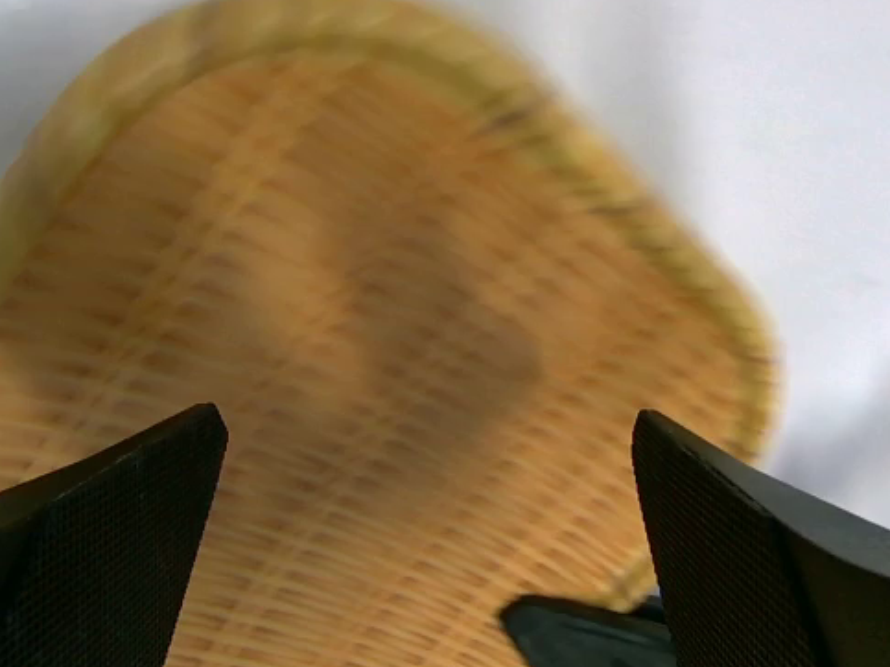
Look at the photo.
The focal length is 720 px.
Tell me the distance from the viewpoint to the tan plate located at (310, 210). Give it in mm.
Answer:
about 154 millimetres
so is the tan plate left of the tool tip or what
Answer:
yes
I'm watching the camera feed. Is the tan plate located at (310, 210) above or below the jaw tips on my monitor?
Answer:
above
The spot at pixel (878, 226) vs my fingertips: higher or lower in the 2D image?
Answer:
higher
